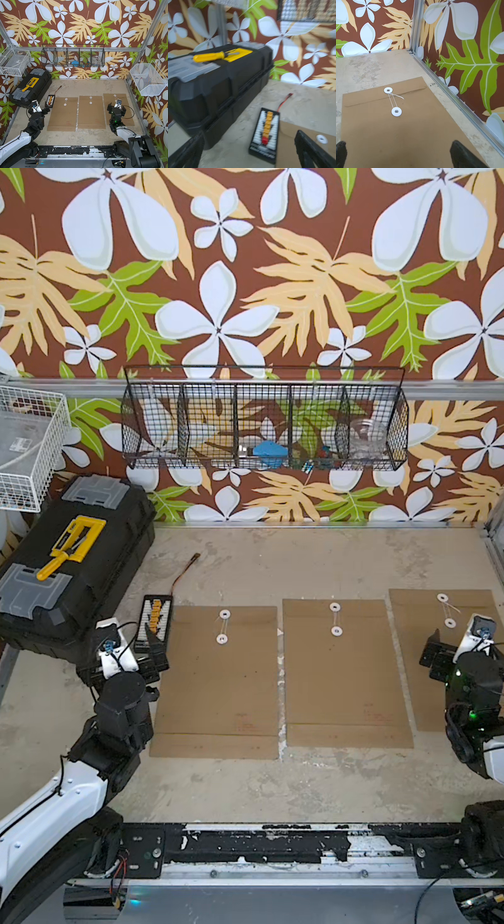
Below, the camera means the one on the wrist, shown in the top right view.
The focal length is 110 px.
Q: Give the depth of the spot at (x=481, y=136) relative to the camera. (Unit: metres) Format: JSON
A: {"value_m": 0.255}
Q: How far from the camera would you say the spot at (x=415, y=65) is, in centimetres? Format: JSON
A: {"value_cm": 41.3}
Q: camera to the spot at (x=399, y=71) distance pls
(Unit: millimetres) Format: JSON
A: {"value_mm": 368}
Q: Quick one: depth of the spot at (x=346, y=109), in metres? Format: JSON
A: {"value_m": 0.220}
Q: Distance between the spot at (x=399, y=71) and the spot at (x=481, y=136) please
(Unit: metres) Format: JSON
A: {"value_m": 0.269}
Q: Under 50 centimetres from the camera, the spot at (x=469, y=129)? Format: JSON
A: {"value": true}
